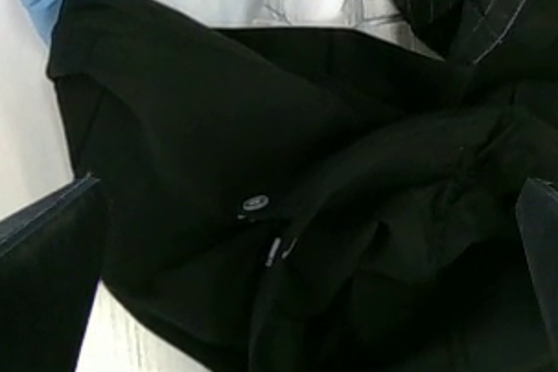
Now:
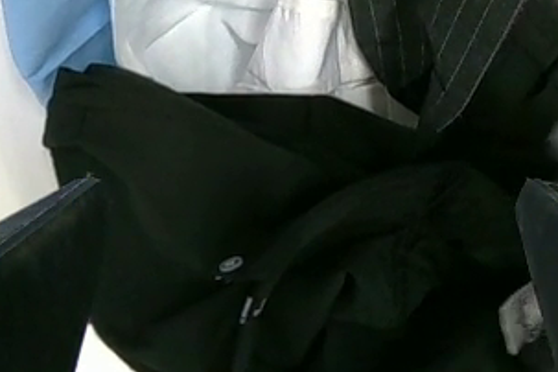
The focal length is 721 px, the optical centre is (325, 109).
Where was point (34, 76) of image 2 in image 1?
[36, 4]
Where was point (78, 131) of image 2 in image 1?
[86, 57]
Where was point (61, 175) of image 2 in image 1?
[66, 114]
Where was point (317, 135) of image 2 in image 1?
[342, 70]
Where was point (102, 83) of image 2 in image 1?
[114, 5]
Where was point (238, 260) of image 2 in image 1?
[263, 199]
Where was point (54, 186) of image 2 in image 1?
[56, 131]
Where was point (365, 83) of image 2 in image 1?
[389, 21]
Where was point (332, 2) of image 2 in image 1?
out of view
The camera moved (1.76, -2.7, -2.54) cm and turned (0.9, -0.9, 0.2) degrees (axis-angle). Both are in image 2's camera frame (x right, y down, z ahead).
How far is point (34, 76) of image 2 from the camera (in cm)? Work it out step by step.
Match in image 1: (36, 4)
Lens distortion: small
With the camera's turn undone = (36, 4) rotated by (-0.9, 0.9, -0.2) degrees = (49, 17)
Shift in y = 17 − 76 = -59 px
Pixels from centre = 17 − 109 = -92 px
Depth = (focal length × move down − pixels from centre × move ahead) ÷ shift = (721 × (-2.7) − (-92) × (-2.54)) ÷ (-59) = (-1946.7 − 233.68) ÷ (-59) = -2180.38 ÷ (-59) = 37.0 cm
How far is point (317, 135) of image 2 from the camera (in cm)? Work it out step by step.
Match in image 1: (342, 70)
Lens distortion: small
With the camera's turn undone = (342, 70) rotated by (-0.9, 0.9, -0.2) degrees = (353, 81)
Shift in y = 81 − 135 = -54 px
Pixels from centre = 81 − 109 = -28 px
Depth = (focal length × move down − pixels from centre × move ahead) ÷ shift = (721 × (-2.7) − (-28) × (-2.54)) ÷ (-54) = (-1946.7 − 71.12) ÷ (-54) = -2017.82 ÷ (-54) = 37.4 cm
